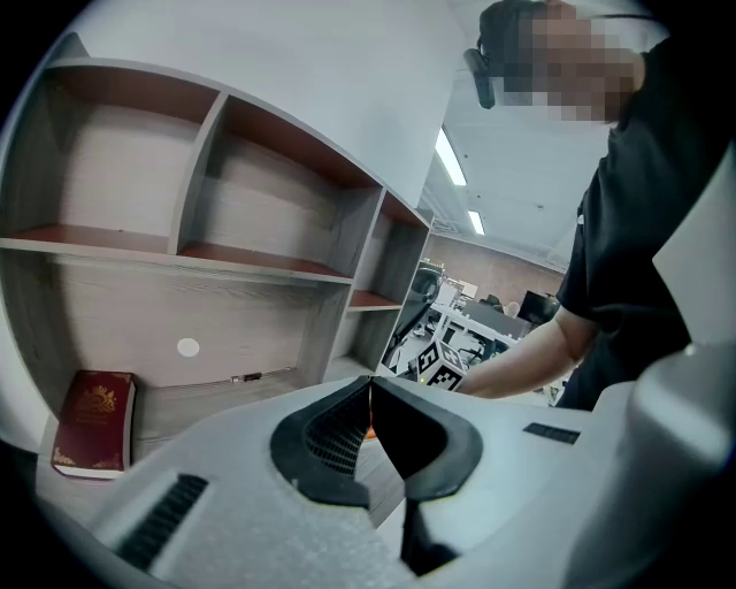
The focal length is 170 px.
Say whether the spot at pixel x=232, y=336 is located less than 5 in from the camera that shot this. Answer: No.
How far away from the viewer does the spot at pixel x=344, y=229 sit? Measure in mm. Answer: 399 mm.
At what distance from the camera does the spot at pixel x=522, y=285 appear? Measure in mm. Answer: 3665 mm.
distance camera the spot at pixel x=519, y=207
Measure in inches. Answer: 95.0 in.
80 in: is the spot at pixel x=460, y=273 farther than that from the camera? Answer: Yes.
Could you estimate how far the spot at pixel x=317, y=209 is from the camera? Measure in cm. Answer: 38.7 cm.
